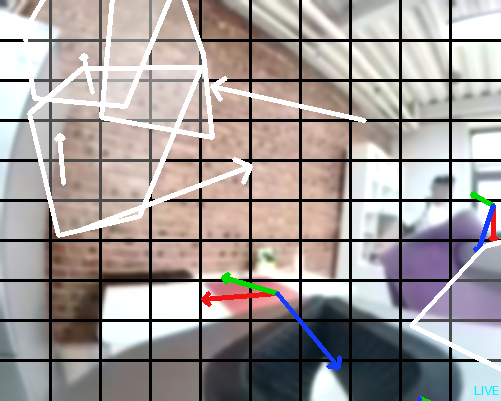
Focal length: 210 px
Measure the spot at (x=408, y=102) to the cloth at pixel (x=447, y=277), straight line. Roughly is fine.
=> 3.3 m.
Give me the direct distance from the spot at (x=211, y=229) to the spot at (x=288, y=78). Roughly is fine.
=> 1.3 m.
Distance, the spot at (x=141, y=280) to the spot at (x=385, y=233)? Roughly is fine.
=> 2.5 m.
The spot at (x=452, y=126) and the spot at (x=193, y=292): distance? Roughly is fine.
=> 3.4 m.
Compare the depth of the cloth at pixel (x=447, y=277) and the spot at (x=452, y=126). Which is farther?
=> The spot at (x=452, y=126).
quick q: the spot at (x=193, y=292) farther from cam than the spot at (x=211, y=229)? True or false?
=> False.
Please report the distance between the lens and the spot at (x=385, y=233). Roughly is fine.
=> 2.2 m.
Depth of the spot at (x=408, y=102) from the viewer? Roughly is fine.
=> 2.3 m.
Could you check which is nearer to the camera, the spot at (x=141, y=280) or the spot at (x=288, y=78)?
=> The spot at (x=141, y=280).
